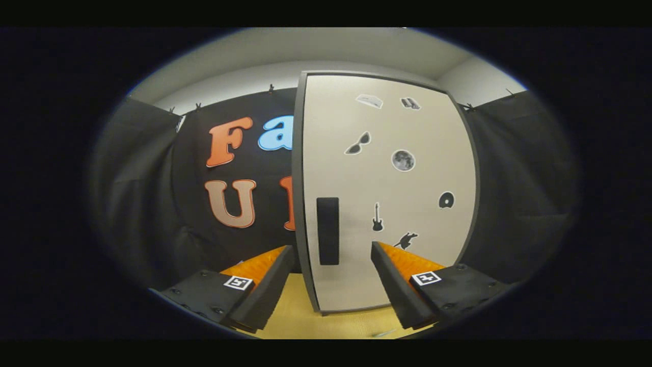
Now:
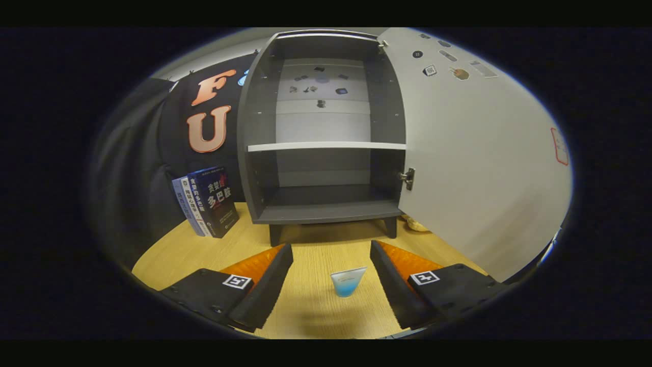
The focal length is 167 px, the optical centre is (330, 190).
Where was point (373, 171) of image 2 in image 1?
hidden
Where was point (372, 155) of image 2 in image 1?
hidden
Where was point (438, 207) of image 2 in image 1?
hidden
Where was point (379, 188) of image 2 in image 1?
hidden
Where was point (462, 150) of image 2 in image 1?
hidden
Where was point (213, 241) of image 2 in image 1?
hidden
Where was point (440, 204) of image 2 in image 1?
hidden
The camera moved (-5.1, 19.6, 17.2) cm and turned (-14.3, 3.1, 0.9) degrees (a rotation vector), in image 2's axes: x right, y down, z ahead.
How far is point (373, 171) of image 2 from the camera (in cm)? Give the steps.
Same point in image 1: hidden, so can't triangulate
Depth by eye ≈ 65.1 cm
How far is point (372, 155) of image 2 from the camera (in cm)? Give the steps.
Same point in image 1: hidden, so can't triangulate
Depth by eye ≈ 63.9 cm
